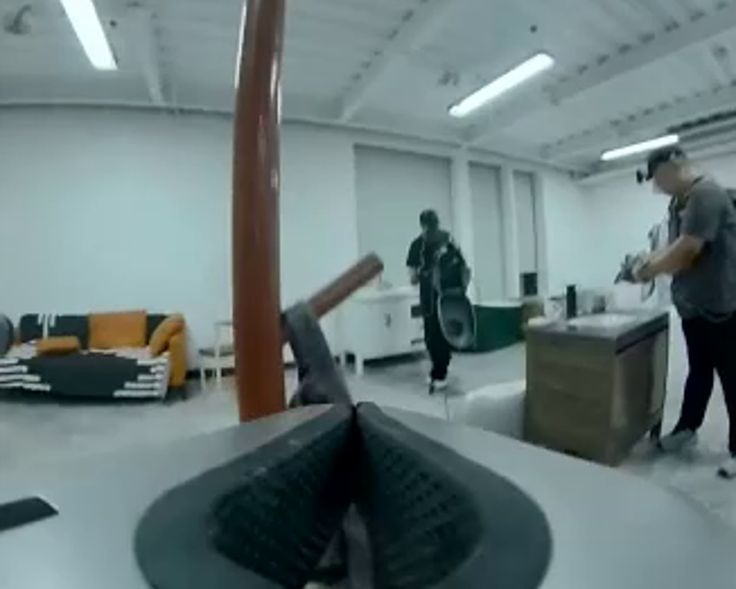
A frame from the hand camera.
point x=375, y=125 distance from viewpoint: 4.60 m
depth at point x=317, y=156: 4.54 m
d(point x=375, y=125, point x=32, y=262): 4.93 m
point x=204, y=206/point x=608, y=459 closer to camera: point x=608, y=459
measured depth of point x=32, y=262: 3.03 m
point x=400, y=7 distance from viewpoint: 2.40 m
